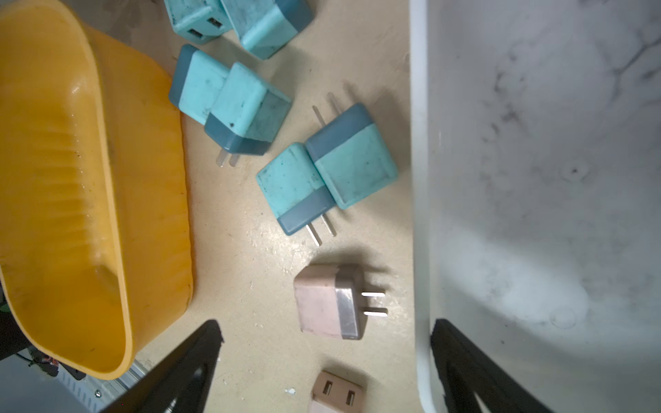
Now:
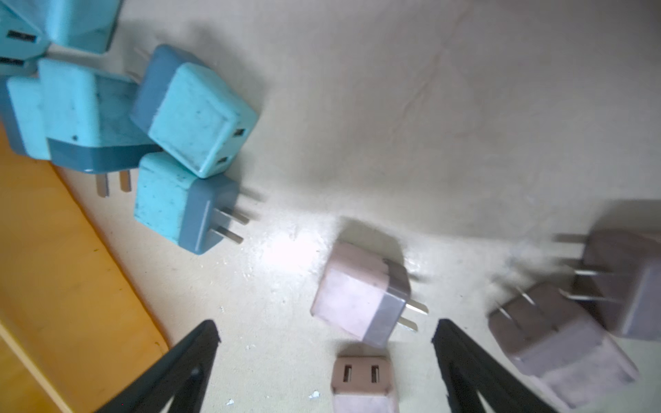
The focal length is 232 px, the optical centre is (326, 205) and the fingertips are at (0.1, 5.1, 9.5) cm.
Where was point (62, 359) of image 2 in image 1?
[136, 269]
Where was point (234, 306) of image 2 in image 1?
[263, 287]
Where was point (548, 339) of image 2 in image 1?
out of view
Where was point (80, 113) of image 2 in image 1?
[244, 111]
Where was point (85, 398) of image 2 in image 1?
[137, 306]
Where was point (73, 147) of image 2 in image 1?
[227, 130]
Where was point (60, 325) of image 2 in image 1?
[144, 243]
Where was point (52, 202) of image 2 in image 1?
[170, 142]
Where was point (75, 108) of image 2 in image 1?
[243, 107]
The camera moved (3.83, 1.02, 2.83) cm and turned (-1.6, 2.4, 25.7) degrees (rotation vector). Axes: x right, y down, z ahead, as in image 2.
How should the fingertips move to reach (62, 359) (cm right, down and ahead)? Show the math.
Same point in image 1: (136, 269)
Lens distortion: small
With the camera's turn undone = (136, 269) rotated by (1.6, -2.4, -25.7) degrees = (169, 344)
Parallax in x = 169 − 62 = 107 px
Pixels from centre = 169 − 326 = -157 px
Depth = (focal length × move right − pixels from centre × move ahead) ÷ parallax = (232 × 3.83 − (-157) × 2.83) ÷ 107 = (888.56 − (-444.31)) ÷ 107 = 1332.87 ÷ 107 = 12.5 cm
Right of the camera ≈ -14.3 cm
Down from the camera ≈ 7.8 cm
Offset = (right, down, depth) − fingertips = (-14.3, 7.8, 12.5) − (0.1, 5.1, 9.5) = (-14.4, 2.7, 3.0) cm
Between the fingers? no
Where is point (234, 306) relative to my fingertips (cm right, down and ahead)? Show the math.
Same point in image 1: (263, 287)
Lens distortion: small
With the camera's turn undone = (263, 287) rotated by (1.6, -2.4, -25.7) degrees = (294, 302)
Parallax in x = 294 − 234 = 60 px
Pixels from centre = 294 − 326 = -32 px
Depth = (focal length × move right − pixels from centre × move ahead) ÷ parallax = (232 × 3.83 − (-32) × 2.83) ÷ 60 = (888.56 − (-90.56)) ÷ 60 = 979.12 ÷ 60 = 16.3 cm
Right of the camera ≈ -6.4 cm
Down from the camera ≈ 6.6 cm
Offset = (right, down, depth) − fingertips = (-6.4, 6.6, 16.3) − (0.1, 5.1, 9.5) = (-6.5, 1.5, 6.8) cm
Between the fingers? no
